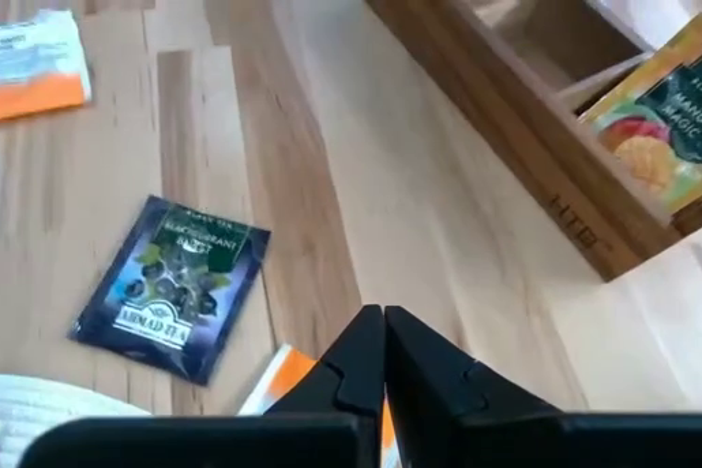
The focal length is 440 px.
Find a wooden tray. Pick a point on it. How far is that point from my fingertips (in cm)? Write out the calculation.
Where the fingertips would meet: pixel (391, 323), depth ≈ 10.9 cm
Wooden tray: pixel (522, 94), depth ≈ 21.3 cm
Forward = object depth - fingertip depth = 21.3 - 10.9 = 10.4 cm
Right of the fingertips ≈ 7.4 cm
Down from the fingertips ≈ -9.2 cm
Distance = sqrt(forward^2 + right^2 + down^2) = sqrt(10.4^2 + 7.4^2 + (-9.2)^2) = 15.7 cm
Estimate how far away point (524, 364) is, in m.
0.200
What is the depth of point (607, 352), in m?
0.205
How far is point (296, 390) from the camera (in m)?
0.065
